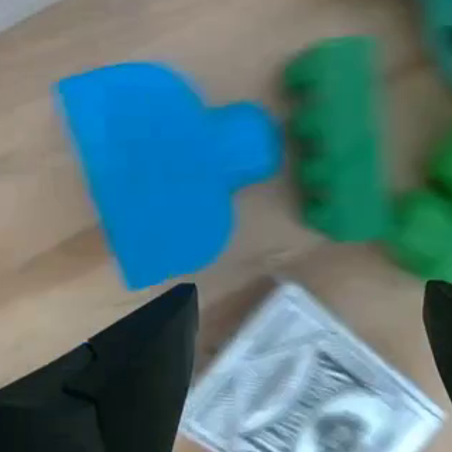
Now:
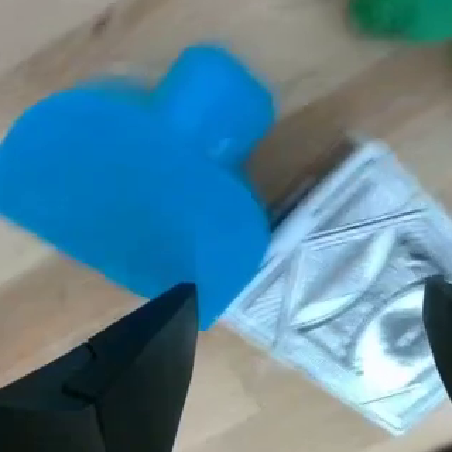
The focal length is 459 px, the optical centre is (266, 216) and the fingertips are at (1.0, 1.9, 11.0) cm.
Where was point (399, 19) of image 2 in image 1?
[331, 225]
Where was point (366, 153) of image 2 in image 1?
[288, 290]
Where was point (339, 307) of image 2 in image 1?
[276, 415]
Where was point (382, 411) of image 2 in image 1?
out of view
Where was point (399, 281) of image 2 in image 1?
[322, 391]
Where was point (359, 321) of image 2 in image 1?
[294, 426]
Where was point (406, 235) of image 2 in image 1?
[324, 352]
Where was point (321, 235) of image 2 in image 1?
[262, 355]
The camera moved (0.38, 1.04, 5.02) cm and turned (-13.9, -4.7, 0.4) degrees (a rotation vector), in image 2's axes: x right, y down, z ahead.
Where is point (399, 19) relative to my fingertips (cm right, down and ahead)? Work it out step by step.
Match in image 1: (331, 225)
Lens distortion: small
Without the rotation = (331, 225) rotated by (13.9, 4.7, -0.4) degrees = (372, 110)
Disparity in y = 110 − 19 = 91 px
Pixels from centre = 110 − 216 = -106 px
Depth = (focal length × move down − pixels from centre × move ahead) ÷ disparity = (459 × 1.04 − (-106) × 5.02) ÷ 91 = (477.36 − (-532.12)) ÷ 91 = 1009.48 ÷ 91 = 11.1 cm
Right of the camera = (x − centre x) × depth ÷ focal length = (399 − 266) × 11.1 ÷ 459 = 3.2 cm
Down from the camera = (y − centre y) × depth ÷ focal length = (19 − 216) × 11.1 ÷ 459 = -4.8 cm
From the fingertips = (right, down, depth) − fingertips = (3.2, -4.8, 11.1) − (1.0, 1.9, 11.0) = (2.2, -6.7, 0.1) cm
Between the fingers? no
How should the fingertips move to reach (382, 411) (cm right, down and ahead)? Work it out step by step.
Match in image 1: out of view, so can't triangulate
Depth by eye ≈ 18.6 cm
Right of the camera = (x − centre x) × depth ÷ focal length = (382 − 266) × 18.6 ÷ 459 = 4.7 cm
Down from the camera = (y − centre y) × depth ÷ focal length = (411 − 216) × 18.6 ÷ 459 = 7.9 cm
From the fingertips = (right, down, depth) − fingertips = (4.7, 7.9, 18.6) − (1.0, 1.9, 11.0) = (3.7, 6.0, 7.6) cm
Between the fingers? no
